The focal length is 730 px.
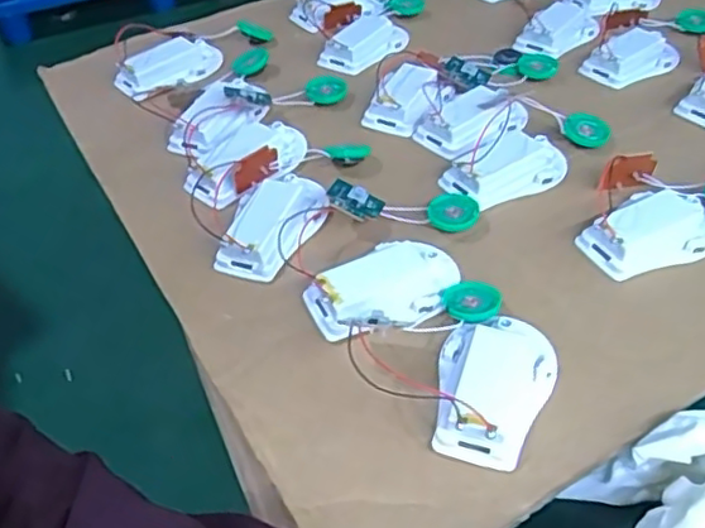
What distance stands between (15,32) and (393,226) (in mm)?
2100

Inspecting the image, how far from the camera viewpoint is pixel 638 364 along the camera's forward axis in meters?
0.35

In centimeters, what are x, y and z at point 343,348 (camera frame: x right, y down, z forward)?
(-0.4, 4.2, 36.8)

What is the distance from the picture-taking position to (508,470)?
31.4cm

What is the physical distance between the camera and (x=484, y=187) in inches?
16.64

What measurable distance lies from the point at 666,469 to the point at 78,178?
1.87 meters

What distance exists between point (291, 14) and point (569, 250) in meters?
0.34

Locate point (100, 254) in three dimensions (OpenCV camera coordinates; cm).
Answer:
(-64.2, -2.6, 190.1)

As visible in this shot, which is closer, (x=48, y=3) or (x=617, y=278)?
(x=617, y=278)

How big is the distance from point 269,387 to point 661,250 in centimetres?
21.7

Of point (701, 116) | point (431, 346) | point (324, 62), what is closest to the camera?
point (431, 346)

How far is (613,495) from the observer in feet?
1.06

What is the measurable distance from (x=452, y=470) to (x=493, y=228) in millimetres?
151

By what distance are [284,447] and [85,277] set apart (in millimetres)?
1678

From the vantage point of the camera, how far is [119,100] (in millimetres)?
546

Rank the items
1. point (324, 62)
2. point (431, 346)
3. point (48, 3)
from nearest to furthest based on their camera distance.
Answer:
1. point (431, 346)
2. point (324, 62)
3. point (48, 3)

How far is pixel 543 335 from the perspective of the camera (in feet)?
1.17

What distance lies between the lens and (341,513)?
0.31m

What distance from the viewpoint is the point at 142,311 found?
188.3 cm

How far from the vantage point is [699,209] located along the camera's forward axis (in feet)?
1.30

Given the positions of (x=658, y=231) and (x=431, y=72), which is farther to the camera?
(x=431, y=72)

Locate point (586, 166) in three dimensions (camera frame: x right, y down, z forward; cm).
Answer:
(14.8, -6.2, 45.6)

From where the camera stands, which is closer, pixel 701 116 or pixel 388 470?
pixel 388 470
